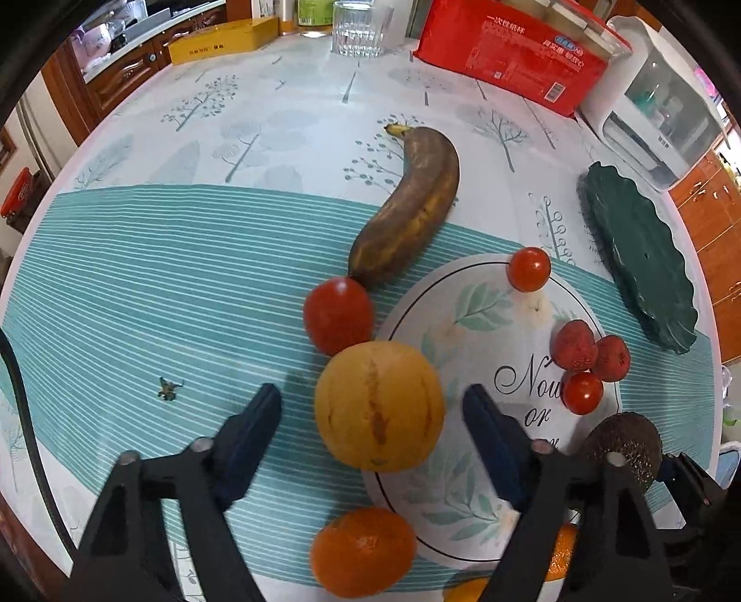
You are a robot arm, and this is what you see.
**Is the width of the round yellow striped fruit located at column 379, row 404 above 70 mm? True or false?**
False.

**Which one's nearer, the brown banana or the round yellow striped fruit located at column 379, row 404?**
round yellow striped fruit

